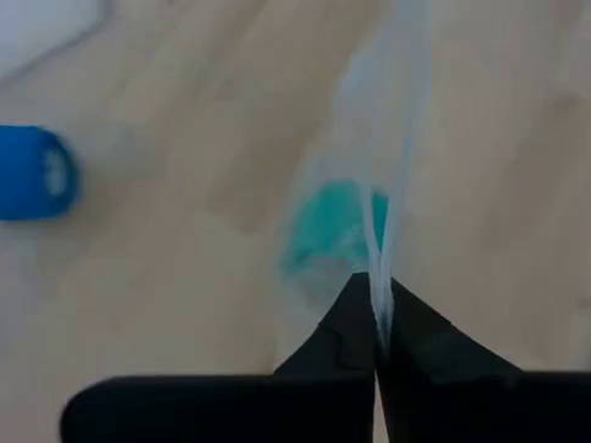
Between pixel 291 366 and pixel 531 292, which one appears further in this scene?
pixel 531 292

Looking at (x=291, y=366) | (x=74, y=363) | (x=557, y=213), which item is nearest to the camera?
(x=291, y=366)

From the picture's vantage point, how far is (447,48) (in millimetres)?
296

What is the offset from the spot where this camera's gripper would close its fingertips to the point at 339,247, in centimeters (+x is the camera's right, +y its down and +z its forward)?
(0.6, -0.4, 13.9)

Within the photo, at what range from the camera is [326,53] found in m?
0.29

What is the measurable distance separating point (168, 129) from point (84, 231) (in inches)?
3.29

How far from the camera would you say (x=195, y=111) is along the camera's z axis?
0.28 metres

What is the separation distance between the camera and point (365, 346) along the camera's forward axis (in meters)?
0.07

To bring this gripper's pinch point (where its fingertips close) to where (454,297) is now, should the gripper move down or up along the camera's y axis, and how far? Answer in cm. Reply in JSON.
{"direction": "down", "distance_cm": 3.1}

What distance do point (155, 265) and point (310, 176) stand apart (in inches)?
4.50

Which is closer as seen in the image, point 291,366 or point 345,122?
point 291,366

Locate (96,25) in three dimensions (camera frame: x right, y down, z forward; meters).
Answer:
(-0.137, -0.137, 0.291)

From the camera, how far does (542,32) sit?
0.991 feet

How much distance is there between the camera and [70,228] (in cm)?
26.2

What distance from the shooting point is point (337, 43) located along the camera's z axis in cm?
29.4

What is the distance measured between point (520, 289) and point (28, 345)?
1.021 ft

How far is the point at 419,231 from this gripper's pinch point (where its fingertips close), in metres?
0.17

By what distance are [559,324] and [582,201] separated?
93mm

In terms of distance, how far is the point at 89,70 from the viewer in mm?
284

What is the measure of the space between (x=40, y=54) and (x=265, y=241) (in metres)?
0.20

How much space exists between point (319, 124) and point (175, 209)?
4.43 inches

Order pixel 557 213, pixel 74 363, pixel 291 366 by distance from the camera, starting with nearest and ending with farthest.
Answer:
pixel 291 366
pixel 74 363
pixel 557 213

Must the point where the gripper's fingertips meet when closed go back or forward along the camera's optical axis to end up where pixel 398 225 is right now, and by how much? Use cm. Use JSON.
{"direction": "forward", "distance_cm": 15.9}

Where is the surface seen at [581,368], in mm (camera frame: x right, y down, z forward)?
(194, 100, 249)

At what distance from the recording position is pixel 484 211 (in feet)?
0.89

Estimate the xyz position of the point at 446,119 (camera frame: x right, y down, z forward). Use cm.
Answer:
(11.1, -7.5, 28.4)
